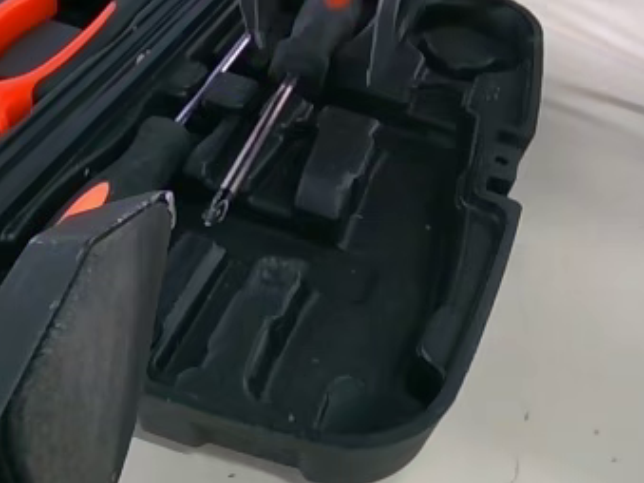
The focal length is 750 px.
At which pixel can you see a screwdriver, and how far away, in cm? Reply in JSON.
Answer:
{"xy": [291, 73], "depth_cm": 26.4}

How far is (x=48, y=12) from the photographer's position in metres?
0.290

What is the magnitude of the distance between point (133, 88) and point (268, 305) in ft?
0.330

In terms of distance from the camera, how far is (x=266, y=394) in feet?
0.618

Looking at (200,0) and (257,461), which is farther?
(200,0)

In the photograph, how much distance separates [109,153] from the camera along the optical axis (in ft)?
0.782

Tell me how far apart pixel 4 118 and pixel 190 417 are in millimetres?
120

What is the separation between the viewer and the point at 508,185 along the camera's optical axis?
0.813 ft

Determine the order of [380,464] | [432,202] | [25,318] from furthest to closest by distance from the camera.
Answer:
[432,202], [380,464], [25,318]

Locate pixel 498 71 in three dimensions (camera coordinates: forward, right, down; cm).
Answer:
(29.5, 7.2, -6.9)

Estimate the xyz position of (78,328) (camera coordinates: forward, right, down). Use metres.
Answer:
(0.073, -0.023, 0.008)

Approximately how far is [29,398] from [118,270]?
0.073ft

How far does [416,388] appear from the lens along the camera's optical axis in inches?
7.75

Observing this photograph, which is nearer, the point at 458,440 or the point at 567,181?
the point at 458,440

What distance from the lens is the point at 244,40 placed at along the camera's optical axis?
0.287m

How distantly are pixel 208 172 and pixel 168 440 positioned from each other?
8.5cm

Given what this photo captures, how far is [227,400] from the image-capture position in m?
0.180

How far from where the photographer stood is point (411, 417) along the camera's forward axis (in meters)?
0.188
